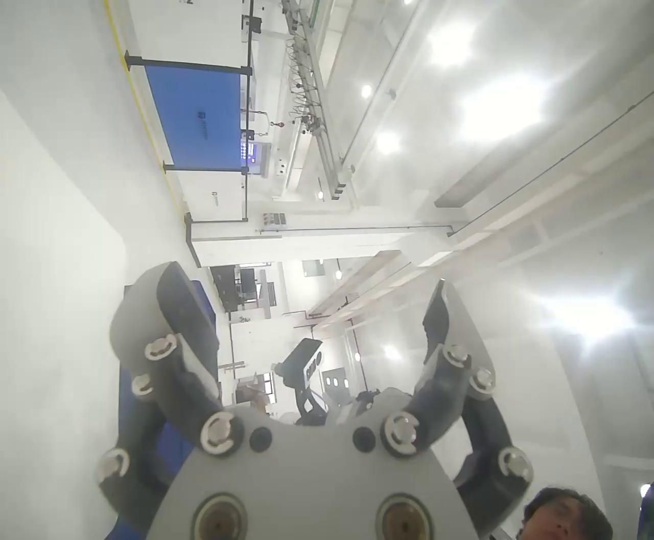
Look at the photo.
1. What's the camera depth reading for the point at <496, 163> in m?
5.42 m
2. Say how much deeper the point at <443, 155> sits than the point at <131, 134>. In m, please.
3.22 m
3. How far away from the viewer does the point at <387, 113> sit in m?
4.35 m
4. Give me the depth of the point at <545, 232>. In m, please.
5.61 m
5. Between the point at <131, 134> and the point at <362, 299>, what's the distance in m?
7.60 m
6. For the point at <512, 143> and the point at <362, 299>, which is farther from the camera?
the point at <362, 299>
